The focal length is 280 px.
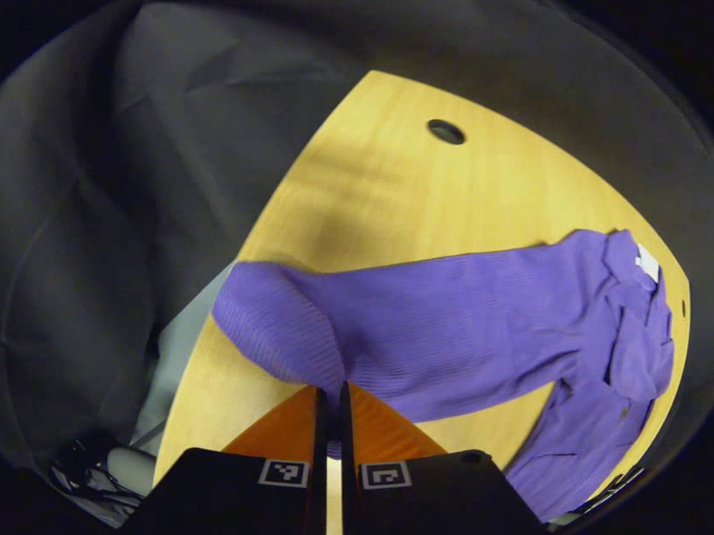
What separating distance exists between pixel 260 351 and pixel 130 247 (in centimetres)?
56.6

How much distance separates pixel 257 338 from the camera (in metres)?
0.15

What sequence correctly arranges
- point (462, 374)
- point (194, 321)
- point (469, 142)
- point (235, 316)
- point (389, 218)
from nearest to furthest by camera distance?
point (235, 316), point (462, 374), point (389, 218), point (469, 142), point (194, 321)

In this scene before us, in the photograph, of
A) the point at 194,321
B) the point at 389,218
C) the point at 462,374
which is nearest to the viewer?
the point at 462,374

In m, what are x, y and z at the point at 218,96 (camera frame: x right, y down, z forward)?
(-0.256, -0.381, 0.384)

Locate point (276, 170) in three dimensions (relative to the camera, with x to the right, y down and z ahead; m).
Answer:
(-0.193, -0.274, 0.622)

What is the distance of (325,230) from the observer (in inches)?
9.23

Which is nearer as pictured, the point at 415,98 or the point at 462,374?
the point at 462,374

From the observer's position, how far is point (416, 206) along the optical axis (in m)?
0.26

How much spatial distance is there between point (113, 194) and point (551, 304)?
2.511 ft

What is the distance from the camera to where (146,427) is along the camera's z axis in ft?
1.95

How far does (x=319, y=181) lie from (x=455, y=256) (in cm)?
15.1

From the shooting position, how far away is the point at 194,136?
44.3cm

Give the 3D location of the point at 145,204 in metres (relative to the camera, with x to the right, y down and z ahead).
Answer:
(-0.478, -0.172, 0.478)

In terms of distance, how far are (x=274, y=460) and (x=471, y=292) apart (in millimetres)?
219

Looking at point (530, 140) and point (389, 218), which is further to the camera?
point (530, 140)

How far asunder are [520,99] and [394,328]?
44.7 centimetres

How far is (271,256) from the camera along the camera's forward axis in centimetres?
21.9

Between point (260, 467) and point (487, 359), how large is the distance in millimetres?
212

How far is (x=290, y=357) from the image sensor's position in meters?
0.14

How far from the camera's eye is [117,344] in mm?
432

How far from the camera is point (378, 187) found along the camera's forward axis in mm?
260

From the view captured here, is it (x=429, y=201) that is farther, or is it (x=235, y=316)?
(x=429, y=201)
